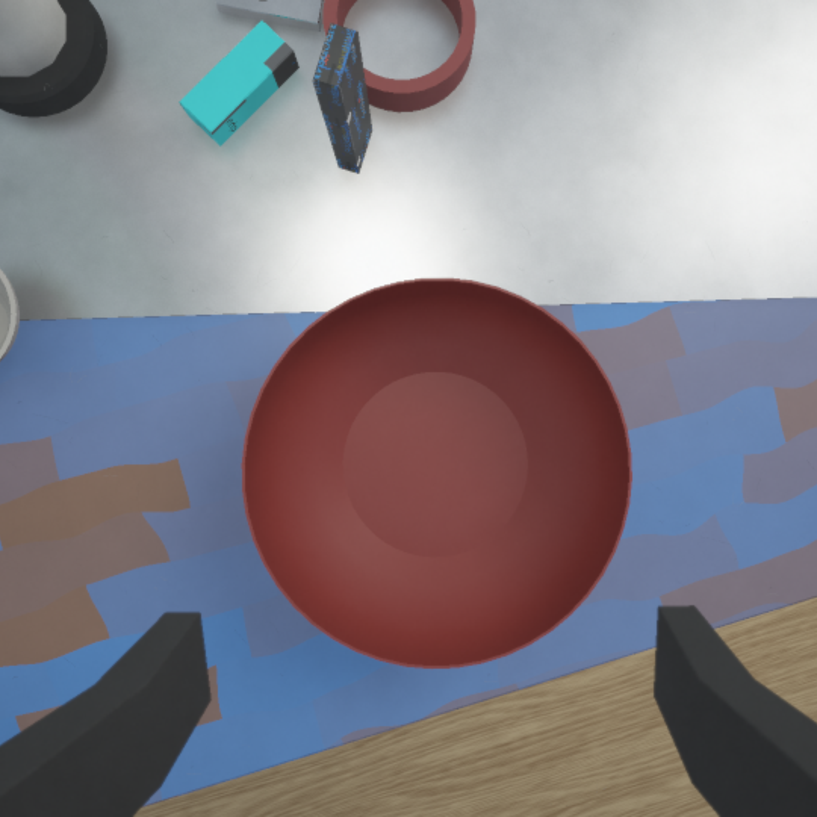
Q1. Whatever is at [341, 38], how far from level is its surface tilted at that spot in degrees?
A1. 0°

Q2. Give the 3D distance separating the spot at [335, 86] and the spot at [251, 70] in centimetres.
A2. 11.6cm

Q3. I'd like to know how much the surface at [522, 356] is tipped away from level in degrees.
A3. 44°

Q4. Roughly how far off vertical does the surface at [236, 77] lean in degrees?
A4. 90°

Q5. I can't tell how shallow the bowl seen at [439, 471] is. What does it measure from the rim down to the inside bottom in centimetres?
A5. 6.5cm

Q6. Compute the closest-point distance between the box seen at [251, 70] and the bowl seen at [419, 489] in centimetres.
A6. 14.3cm

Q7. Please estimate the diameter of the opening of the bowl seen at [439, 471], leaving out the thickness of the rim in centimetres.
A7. 20.2cm

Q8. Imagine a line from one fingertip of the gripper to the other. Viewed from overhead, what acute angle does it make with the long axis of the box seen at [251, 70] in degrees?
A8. 46°

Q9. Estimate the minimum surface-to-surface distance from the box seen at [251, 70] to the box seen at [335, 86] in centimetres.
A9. 4.8cm

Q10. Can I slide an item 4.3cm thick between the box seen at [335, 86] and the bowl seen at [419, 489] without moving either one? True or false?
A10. True

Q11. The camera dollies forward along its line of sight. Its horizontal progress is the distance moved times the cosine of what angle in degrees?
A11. 88°

